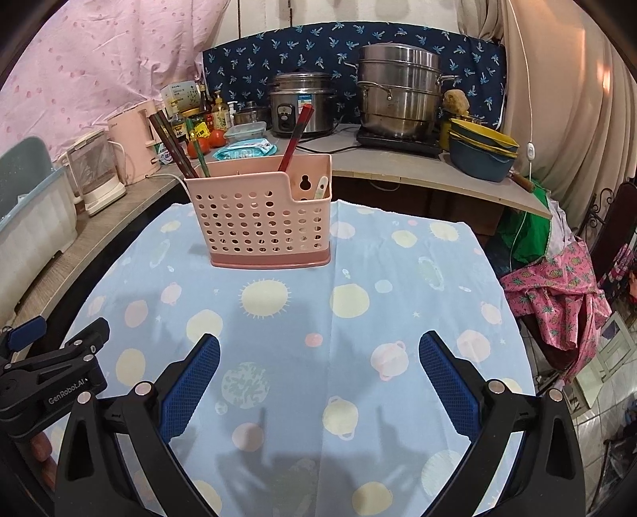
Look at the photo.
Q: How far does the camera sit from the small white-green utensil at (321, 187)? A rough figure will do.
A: From the viewpoint of this photo, the small white-green utensil at (321, 187) is 33 cm away.
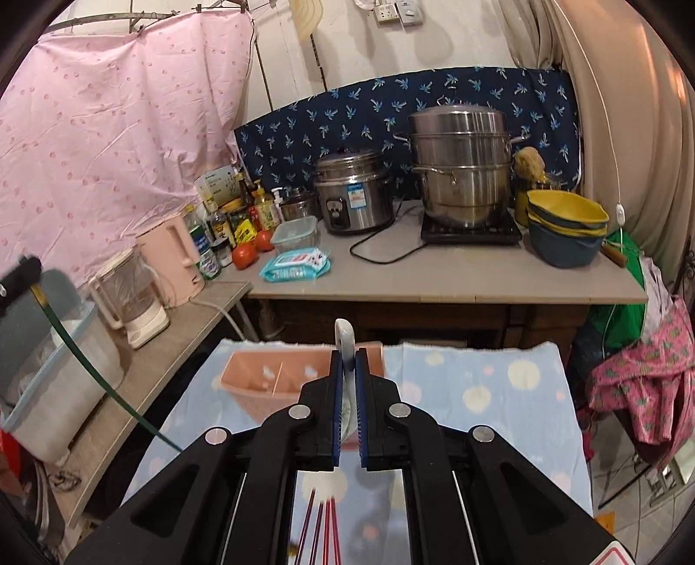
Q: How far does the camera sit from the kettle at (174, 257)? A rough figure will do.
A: From the viewpoint of this photo, the kettle at (174, 257) is 63 cm away.
